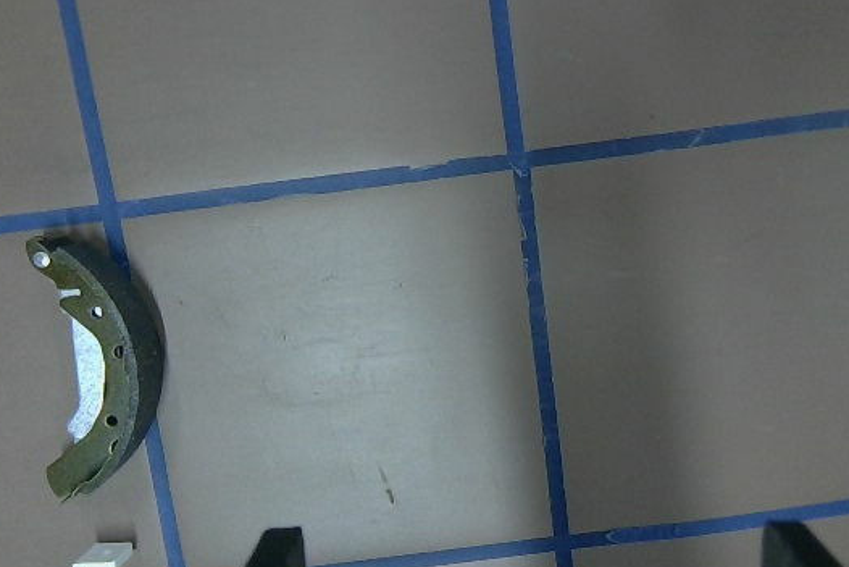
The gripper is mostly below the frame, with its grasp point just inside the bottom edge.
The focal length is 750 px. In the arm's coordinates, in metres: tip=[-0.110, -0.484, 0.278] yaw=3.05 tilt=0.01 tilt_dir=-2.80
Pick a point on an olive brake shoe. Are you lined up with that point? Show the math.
Olive brake shoe: at (118, 364)
Spot straight below the gripper: (489, 315)
Offset right in the picture ≈ -0.215 m
Offset up in the picture ≈ -0.021 m
Picture right, in the arm's axes = (cos(yaw), sin(yaw)) = (cos(3.05), sin(3.05)) = (-0.996, 0.091)
Picture up, in the arm's axes = (-sin(yaw), cos(yaw)) = (-0.091, -0.996)
Move = offset right × picture right + offset up × picture up = -0.215 × (-0.996, 0.091) + (-0.021) × (-0.091, -0.996) = (0.216, 0.001) m
New position = tip + move = (-0.110, -0.484) + (0.216, 0.001) = (0.106, -0.483) m
Length of the move = √(0.216² + 0.001²) = 0.216 m
Lined up (within 0.02 m)? 0.216 ≥ 0.02, so no
